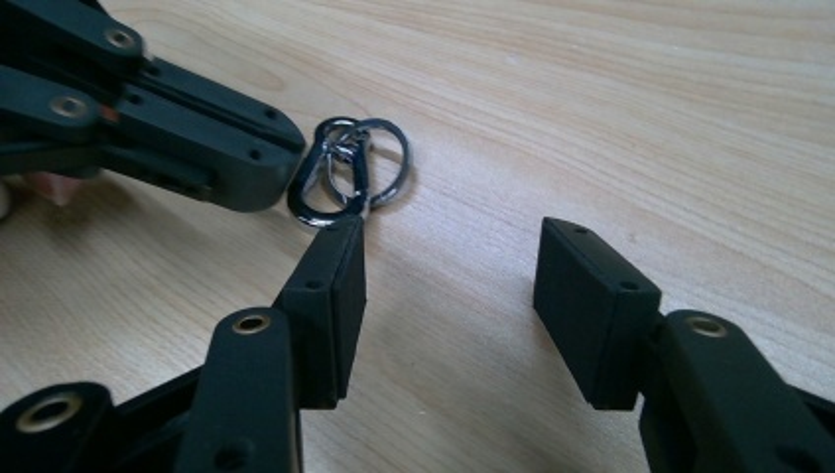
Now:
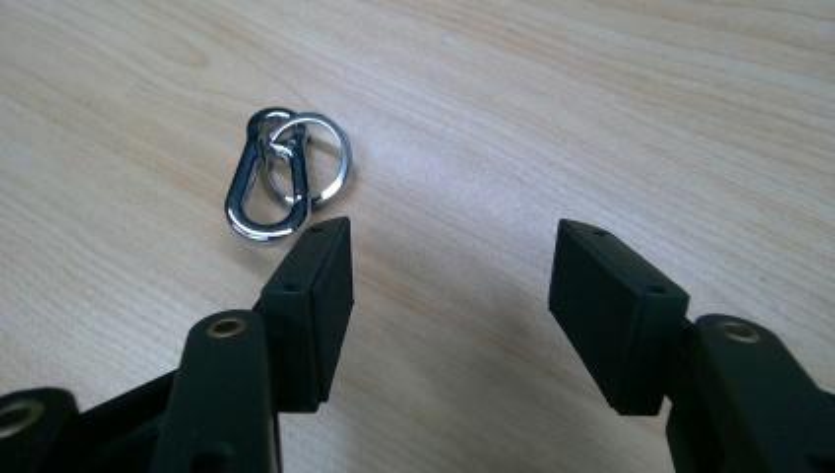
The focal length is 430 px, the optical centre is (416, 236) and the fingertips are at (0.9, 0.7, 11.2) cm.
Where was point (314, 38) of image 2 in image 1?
[382, 64]
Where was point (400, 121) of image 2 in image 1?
[461, 130]
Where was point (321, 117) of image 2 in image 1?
[384, 123]
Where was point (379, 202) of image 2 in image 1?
[435, 201]
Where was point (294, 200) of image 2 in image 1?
[352, 195]
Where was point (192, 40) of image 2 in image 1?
[273, 70]
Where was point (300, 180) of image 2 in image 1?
[360, 176]
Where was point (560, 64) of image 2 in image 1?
[624, 77]
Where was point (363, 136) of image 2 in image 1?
[424, 144]
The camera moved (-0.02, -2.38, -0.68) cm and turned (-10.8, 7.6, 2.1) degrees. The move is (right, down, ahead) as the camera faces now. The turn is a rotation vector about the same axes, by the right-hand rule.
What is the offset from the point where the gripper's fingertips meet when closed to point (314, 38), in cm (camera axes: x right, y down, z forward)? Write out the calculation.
In image 1: (382, 64)
Lens distortion: small
Corrected for the turn = (382, 64) rotated by (10.8, -7.6, -2.1) degrees = (308, -42)
Shift in y = -42 − 38 = -80 px
Pixels from centre = -42 − 236 = -278 px
Depth = (focal length × move down − pixels from centre × move ahead) ÷ shift = (430 × (-2.38) − (-278) × (-0.68)) ÷ (-80) = (-1023.4 − 189.04) ÷ (-80) = -1212.44 ÷ (-80) = 15.2 cm
Right of the camera = (x − centre x) × depth ÷ focal length = (314 − 416) × 15.2 ÷ 430 = -3.6 cm
Down from the camera = (y − centre y) × depth ÷ focal length = (38 − 236) × 15.2 ÷ 430 = -7.0 cm
Offset = (right, down, depth) − fingertips = (-3.6, -7.0, 15.2) − (0.9, 0.7, 11.2) = (-4.5, -7.7, 4.0) cm
Is that point where the fingertips would close? no
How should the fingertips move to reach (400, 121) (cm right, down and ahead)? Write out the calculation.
In image 1: (461, 130)
Lens distortion: small
Corrected for the turn = (461, 130) rotated by (10.8, -7.6, -2.1) degrees = (399, 39)
Shift in y = 39 − 121 = -82 px
Pixels from centre = 39 − 236 = -197 px
Depth = (focal length × move down − pixels from centre × move ahead) ÷ shift = (430 × (-2.38) − (-197) × (-0.68)) ÷ (-82) = (-1023.4 − 133.96) ÷ (-82) = -1157.36 ÷ (-82) = 14.1 cm
Right of the camera = (x − centre x) × depth ÷ focal length = (400 − 416) × 14.1 ÷ 430 = -0.5 cm
Down from the camera = (y − centre y) × depth ÷ focal length = (121 − 236) × 14.1 ÷ 430 = -3.8 cm
Offset = (right, down, depth) − fingertips = (-0.5, -3.8, 14.1) − (0.9, 0.7, 11.2) = (-1.4, -4.5, 2.9) cm
Is that point where the fingertips would close? no
